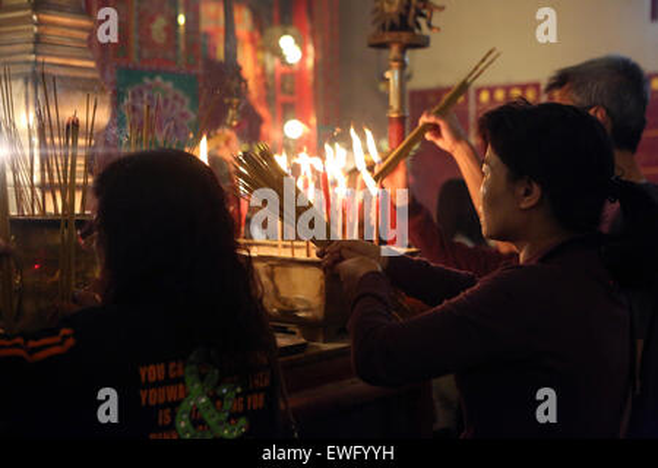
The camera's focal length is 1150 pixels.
Do you know how wide the bundle of incense stick at pixel (436,111) is in feet? Digits only.
0.1
How long is the candle flame at pixel (361,163) in feet? Digits only.
0.5
Figure out whether the dark long-sleeve shirt at pixel (506,341) or the candle flame at pixel (361,163) is nearer the camera.
dark long-sleeve shirt
